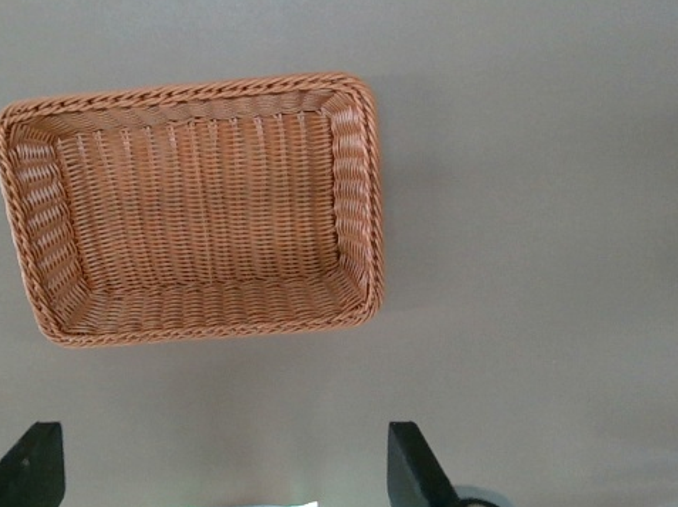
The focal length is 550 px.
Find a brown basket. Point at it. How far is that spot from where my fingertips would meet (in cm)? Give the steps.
Where the fingertips would meet: at (227, 434), depth ~ 16.4 cm
Brown basket: at (208, 209), depth ~ 56.3 cm
Forward = object depth - fingertip depth = 56.3 - 16.4 = 39.9 cm
Right of the fingertips ~ -4.4 cm
Down from the fingertips ~ -8.0 cm
Total distance = sqrt(forward**2 + right**2 + down**2) = sqrt(39.9**2 + (-4.4)**2 + (-8.0)**2) = 40.9 cm
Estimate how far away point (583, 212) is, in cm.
56.5
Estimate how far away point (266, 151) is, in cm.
54.6
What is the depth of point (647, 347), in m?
0.607
